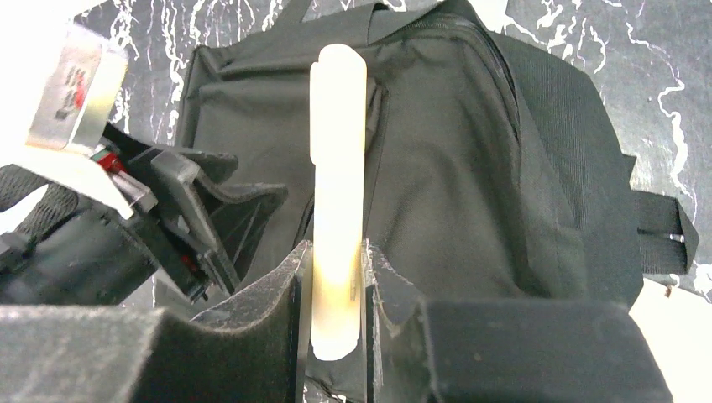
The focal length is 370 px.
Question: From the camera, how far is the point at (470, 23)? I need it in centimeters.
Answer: 25.1 centimeters

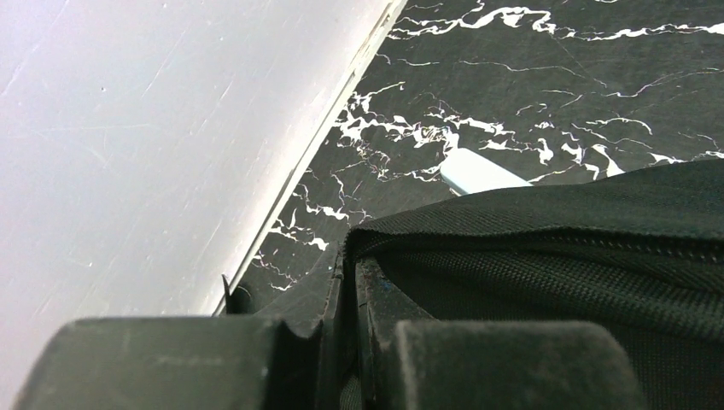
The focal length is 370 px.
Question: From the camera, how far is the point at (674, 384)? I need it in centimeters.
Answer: 12.4 centimeters

